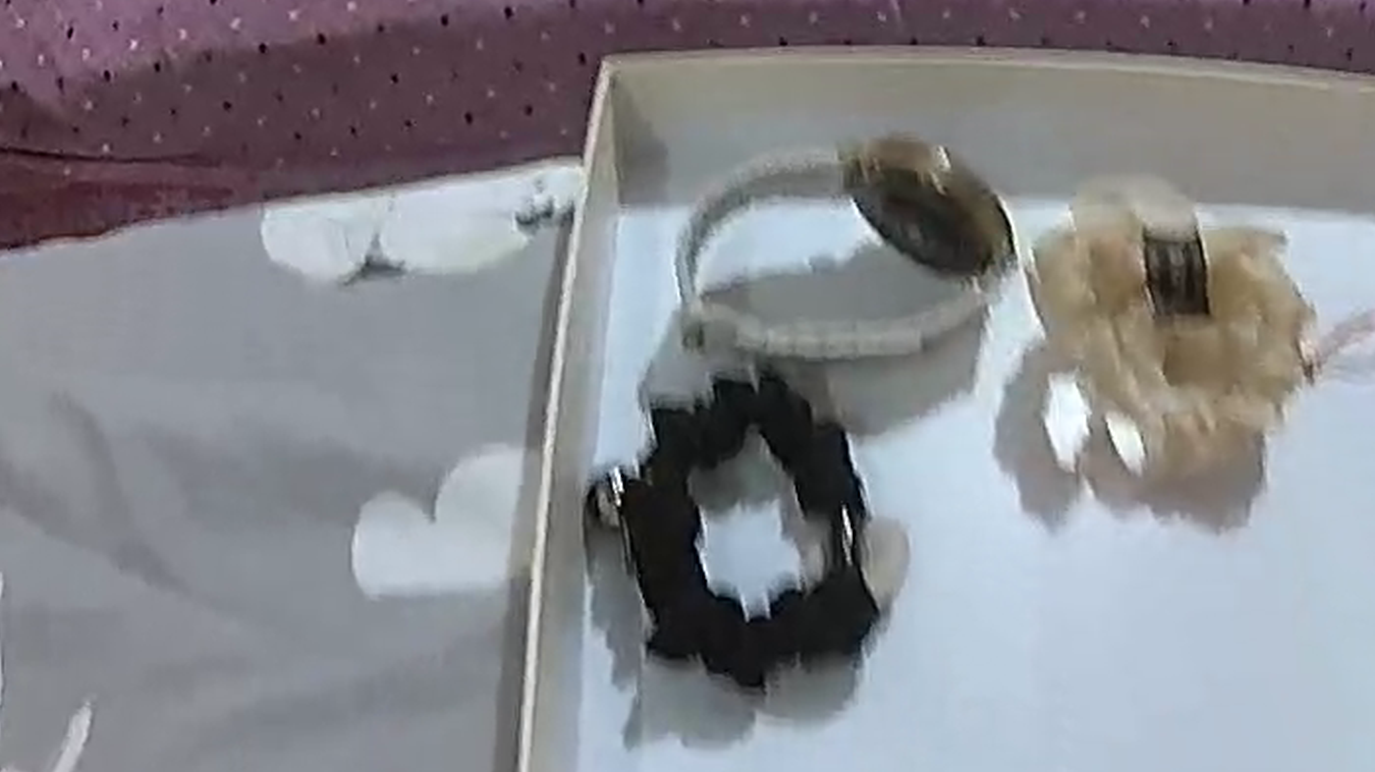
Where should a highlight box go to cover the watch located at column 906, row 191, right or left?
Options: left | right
right
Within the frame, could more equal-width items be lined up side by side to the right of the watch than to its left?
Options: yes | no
no
